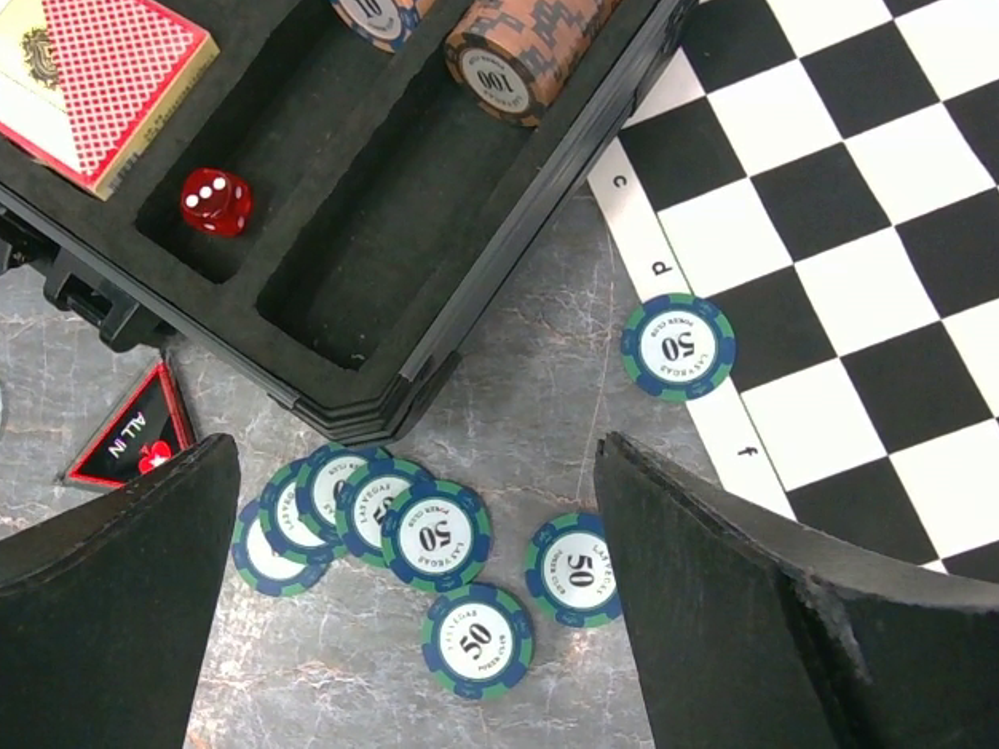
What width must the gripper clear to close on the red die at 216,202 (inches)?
0.9 in
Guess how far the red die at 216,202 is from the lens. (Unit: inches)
8.9 in
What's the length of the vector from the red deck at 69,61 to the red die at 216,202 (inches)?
2.7 in
